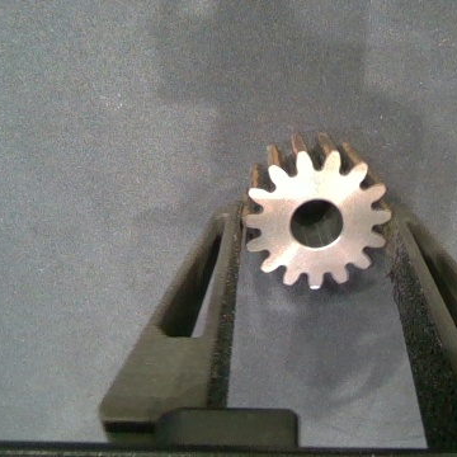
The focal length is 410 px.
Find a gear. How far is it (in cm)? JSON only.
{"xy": [338, 232], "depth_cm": 12.1}
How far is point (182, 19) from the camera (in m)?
0.114
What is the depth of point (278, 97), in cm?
12.4
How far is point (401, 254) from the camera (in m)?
0.108
